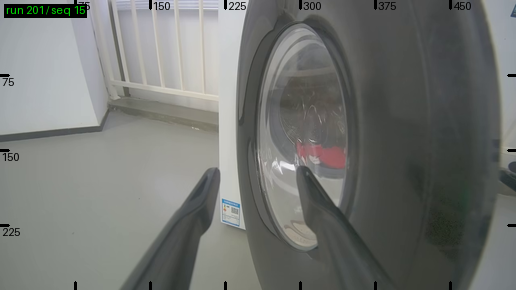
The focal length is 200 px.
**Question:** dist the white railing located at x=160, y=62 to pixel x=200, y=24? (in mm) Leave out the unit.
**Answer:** 351

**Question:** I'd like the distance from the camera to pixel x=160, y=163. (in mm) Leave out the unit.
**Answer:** 987

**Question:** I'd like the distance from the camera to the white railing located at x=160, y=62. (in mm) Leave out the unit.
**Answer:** 1150

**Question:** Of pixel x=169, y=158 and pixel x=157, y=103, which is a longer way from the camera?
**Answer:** pixel x=157, y=103

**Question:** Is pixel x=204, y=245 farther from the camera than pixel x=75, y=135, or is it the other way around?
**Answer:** pixel x=75, y=135

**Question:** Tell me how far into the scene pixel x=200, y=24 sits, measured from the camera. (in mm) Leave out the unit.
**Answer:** 996

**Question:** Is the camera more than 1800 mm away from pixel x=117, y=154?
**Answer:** No

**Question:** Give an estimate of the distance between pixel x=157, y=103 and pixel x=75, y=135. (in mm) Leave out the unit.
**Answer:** 525

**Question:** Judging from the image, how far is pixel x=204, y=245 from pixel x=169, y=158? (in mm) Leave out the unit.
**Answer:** 551

